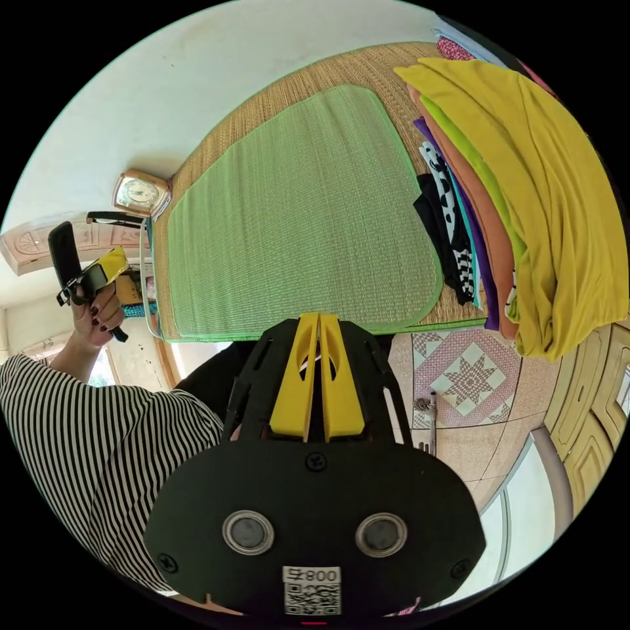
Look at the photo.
The point at (331, 266) is how far from the camera? Answer in mm. 446mm
So how much further back is the point at (446, 343) than the point at (445, 180), then? Answer in mm. 651mm
Which is at less depth: the point at (371, 323) or the point at (258, 266)? the point at (371, 323)
